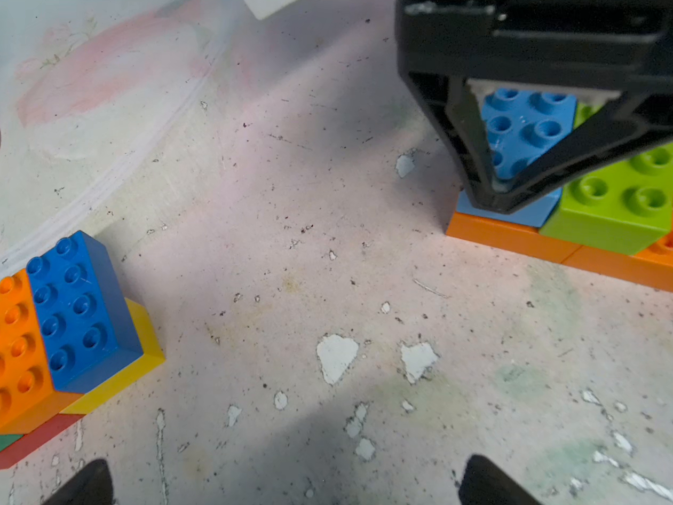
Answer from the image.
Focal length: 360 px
the lime brick at [611, 204] camera distance ... 0.136 m
the point at [338, 338] minus the light blue brick at [524, 126] depth ... 0.024 m
further back: the point at [20, 378] or the point at [215, 158] ... The point at [215, 158]
the point at [152, 429] depth (from camera) ... 0.160 m
the point at [514, 99] distance from lens ... 0.145 m
lens-to-point at [123, 324] distance ... 0.149 m
the point at [70, 405] depth estimate ... 0.148 m
